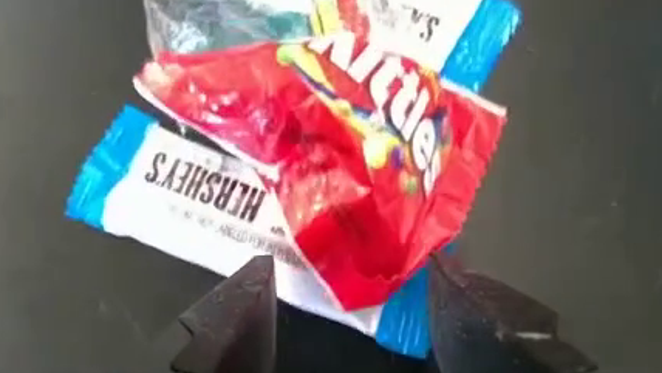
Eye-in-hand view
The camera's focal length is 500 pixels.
(1) What's the distance from my viewpoint to the point at (498,256) in cm? Number only.
Solution: 12.7
(2) For this image, determine the depth of the point at (452,361). [cm] Number only.
Solution: 9.1
(3) What's the camera depth reading for the point at (543,36) in cm? Number only.
Solution: 14.1
(4) distance camera the point at (406,135)
[cm] Number only.
Solution: 10.2
(5) What depth would a depth sensor at the camera report for the point at (602,59) in cm? Number only.
Solution: 13.9
(6) The point at (498,256) and the point at (406,135): distance in cm? Number only.
Solution: 4.5
(7) If you measured straight from the point at (228,270) to the point at (543,36) with a ruler, what would you get in cm? Number only.
Solution: 10.5
(8) How much is the distance from the point at (444,158) to the point at (452,361) in cm? Number only.
Solution: 4.2
